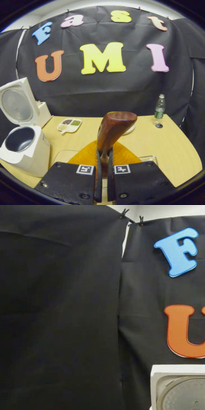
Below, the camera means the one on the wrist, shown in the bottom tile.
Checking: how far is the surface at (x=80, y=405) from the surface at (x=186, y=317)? 73.0cm.
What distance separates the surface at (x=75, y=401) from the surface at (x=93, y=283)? 64.7cm.
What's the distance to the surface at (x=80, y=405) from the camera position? 76.6cm.
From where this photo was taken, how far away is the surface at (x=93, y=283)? 92.7cm.
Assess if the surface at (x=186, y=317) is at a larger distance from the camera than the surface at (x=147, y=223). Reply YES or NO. NO.
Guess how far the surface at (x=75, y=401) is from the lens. 76.0cm.
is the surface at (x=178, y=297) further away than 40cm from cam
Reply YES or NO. YES.
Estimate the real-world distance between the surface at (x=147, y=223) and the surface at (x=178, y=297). 63.4cm.
